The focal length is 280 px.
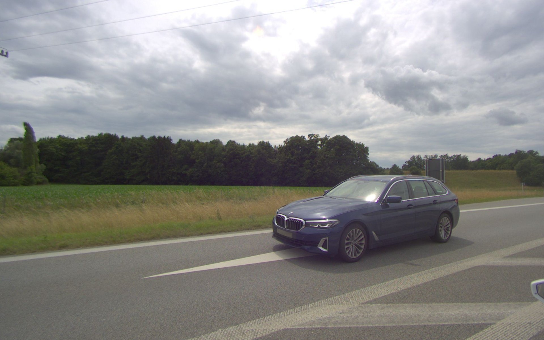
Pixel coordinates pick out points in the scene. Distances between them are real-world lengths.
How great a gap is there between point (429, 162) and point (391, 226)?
15791 mm

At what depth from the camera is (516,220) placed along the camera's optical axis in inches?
366

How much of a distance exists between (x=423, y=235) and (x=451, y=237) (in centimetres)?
70

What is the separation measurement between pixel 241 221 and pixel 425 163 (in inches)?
626

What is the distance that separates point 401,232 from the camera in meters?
5.78

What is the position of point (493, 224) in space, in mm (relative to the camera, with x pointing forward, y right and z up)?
(8418, 6626, -1514)

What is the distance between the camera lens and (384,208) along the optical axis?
543 cm

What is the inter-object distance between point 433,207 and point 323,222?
251 cm

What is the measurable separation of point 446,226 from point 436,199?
80cm

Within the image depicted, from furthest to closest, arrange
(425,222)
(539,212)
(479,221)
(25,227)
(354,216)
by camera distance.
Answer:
1. (539,212)
2. (479,221)
3. (25,227)
4. (425,222)
5. (354,216)

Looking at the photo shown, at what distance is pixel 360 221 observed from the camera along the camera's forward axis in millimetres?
5242

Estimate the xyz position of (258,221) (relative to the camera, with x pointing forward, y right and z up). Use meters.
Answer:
(7.98, -0.45, -1.37)

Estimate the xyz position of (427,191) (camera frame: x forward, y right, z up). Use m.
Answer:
(6.04, 3.33, -0.42)

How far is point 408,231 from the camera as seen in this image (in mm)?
5893

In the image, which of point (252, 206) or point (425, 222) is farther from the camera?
point (252, 206)

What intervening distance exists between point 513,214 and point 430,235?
22.5 feet

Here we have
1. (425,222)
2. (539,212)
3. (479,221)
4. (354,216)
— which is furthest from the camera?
(539,212)

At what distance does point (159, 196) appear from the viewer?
781 inches

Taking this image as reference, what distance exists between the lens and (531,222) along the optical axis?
350 inches

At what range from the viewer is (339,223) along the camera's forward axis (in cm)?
558

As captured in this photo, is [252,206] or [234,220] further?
[252,206]

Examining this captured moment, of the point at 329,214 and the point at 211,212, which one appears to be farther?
the point at 211,212

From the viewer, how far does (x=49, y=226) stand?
26.6 feet
